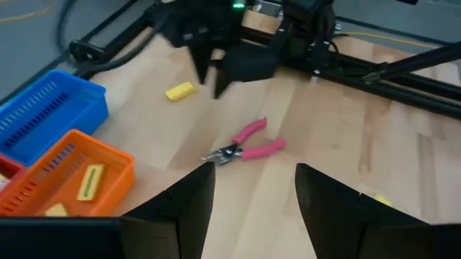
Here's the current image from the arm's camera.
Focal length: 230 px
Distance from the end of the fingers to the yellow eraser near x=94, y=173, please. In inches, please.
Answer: 12.6 in
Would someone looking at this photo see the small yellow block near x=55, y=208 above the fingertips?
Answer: no
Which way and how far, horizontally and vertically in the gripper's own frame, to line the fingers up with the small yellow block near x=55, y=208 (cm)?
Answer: 25.0 cm to the left, then 14.9 cm down
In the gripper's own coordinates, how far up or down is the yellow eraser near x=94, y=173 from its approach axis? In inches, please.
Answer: 4.7 in down
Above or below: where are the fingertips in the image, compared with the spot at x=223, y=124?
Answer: below
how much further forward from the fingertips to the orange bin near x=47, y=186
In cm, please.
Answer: 17.6 cm
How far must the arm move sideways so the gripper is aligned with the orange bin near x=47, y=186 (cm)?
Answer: 26.7 cm to the left
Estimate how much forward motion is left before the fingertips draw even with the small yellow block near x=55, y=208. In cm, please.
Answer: 16.0 cm
